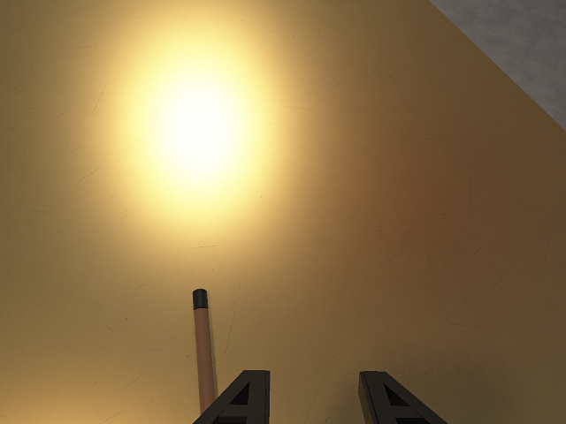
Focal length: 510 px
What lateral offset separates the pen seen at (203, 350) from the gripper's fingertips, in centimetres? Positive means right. -5.1
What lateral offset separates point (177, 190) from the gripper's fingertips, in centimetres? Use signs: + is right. -7.8
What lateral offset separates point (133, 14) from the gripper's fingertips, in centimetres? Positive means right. -13.2
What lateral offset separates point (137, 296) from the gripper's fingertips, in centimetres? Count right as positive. -9.4
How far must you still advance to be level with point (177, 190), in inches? 9.7
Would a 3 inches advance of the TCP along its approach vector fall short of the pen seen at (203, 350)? Yes.
